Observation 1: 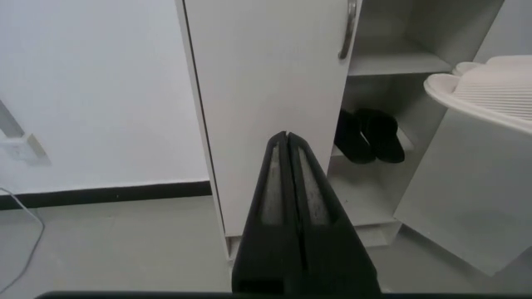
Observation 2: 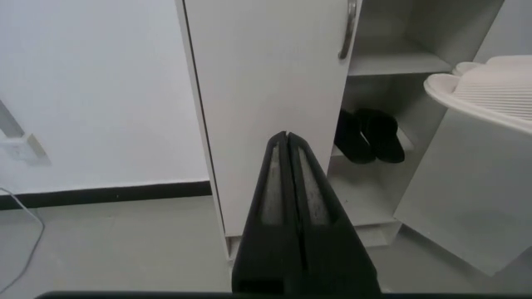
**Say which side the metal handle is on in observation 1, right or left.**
right

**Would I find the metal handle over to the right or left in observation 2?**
right

